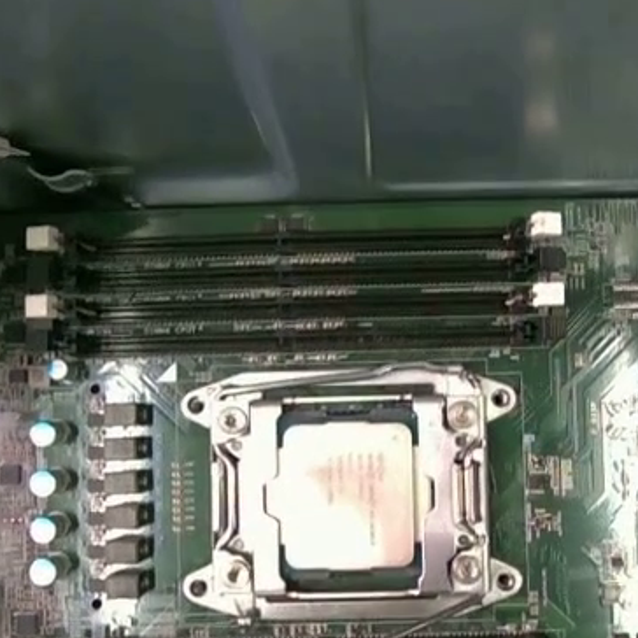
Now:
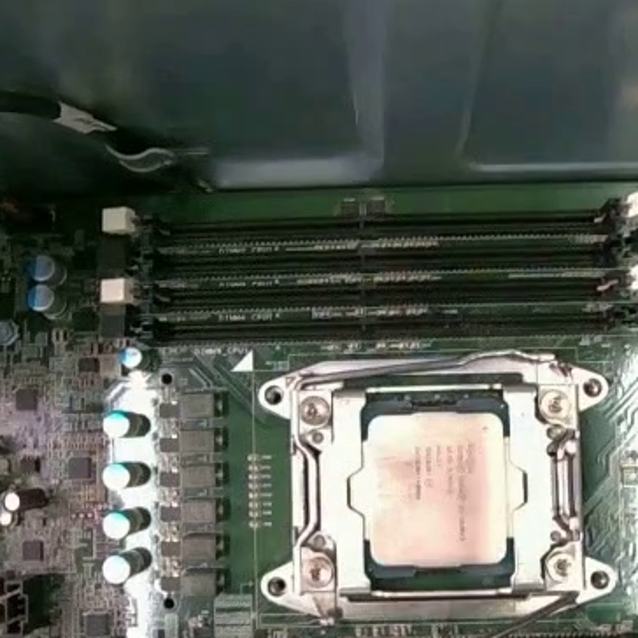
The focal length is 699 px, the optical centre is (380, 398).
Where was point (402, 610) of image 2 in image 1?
[317, 611]
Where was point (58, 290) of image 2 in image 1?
out of view
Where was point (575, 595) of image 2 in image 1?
[481, 596]
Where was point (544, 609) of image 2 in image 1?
[450, 609]
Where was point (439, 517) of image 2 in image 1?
[350, 522]
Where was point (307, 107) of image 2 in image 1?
[213, 134]
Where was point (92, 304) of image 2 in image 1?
[21, 317]
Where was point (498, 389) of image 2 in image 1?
[409, 400]
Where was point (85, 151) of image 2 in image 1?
[7, 172]
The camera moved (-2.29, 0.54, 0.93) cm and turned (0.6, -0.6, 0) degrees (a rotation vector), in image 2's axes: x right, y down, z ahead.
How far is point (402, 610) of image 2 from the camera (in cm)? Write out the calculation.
Match in image 1: (317, 611)
Lens distortion: small
With the camera's turn undone = (317, 611) rotated by (-0.6, 0.6, 0) degrees = (324, 619)
Shift in x = 324 − 402 = -78 px
Pixels from centre = 324 − 380 = -56 px
Depth = (focal length × move right − pixels from centre × move ahead) / shift = (699 × (-2.29) − (-56) × 0.93) / (-78) = (-1600.71 − (-52.08)) / (-78) = -1548.63 / (-78) = 19.9 cm
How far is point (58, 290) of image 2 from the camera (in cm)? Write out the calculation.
Match in image 1: out of view, so can't triangulate
Estimated depth ≈ 20.8 cm
